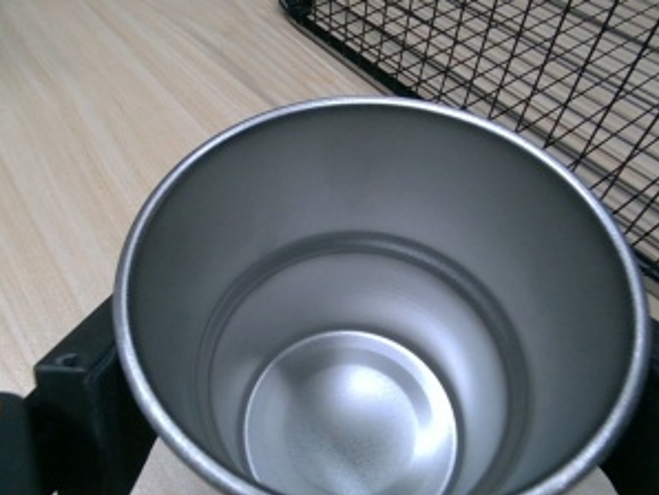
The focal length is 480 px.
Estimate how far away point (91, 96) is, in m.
0.240
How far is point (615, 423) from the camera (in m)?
0.052
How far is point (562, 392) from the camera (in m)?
0.073
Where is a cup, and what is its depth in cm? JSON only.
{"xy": [379, 321], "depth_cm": 11.8}
